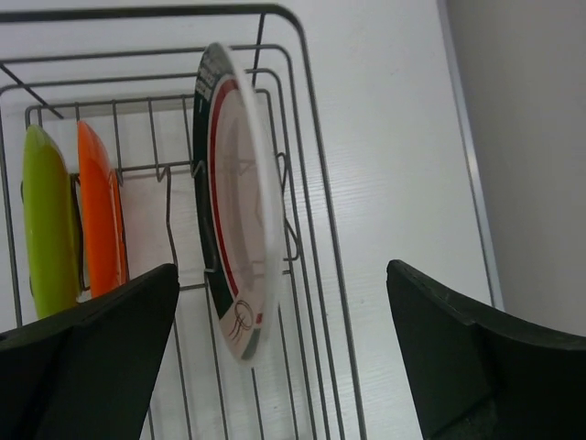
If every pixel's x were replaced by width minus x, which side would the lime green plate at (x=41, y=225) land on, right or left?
right
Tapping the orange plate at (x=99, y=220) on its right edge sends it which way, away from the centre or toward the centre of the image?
away from the centre
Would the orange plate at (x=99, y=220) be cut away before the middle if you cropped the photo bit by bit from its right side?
no
